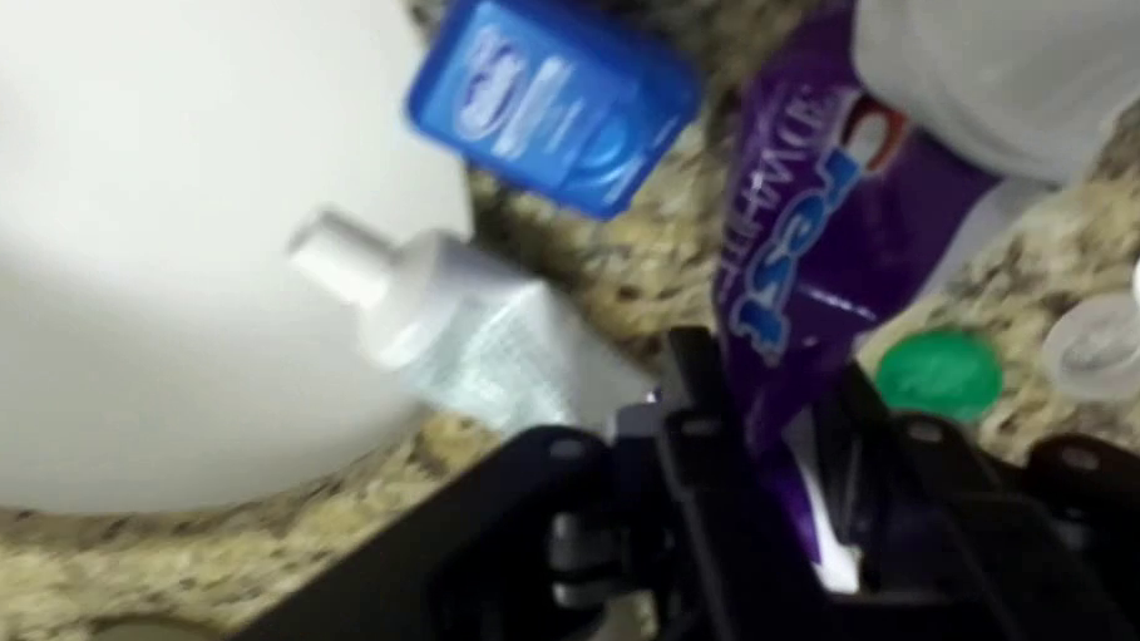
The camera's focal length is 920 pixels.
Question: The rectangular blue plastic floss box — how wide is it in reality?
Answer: 1.9 in

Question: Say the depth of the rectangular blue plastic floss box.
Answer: 7.0 in

